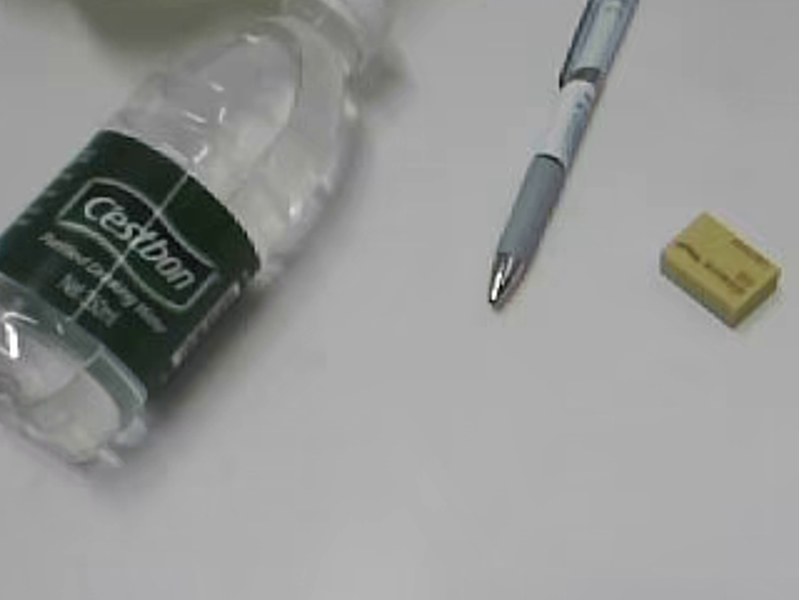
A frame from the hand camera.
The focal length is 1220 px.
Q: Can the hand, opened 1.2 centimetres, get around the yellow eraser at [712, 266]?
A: no
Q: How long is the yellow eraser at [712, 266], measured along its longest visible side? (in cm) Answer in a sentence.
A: The longest measurement of the yellow eraser at [712, 266] is around 3.3 centimetres.
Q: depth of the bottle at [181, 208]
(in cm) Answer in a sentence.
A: From the look of it, the bottle at [181, 208] is 34.3 centimetres from the camera.
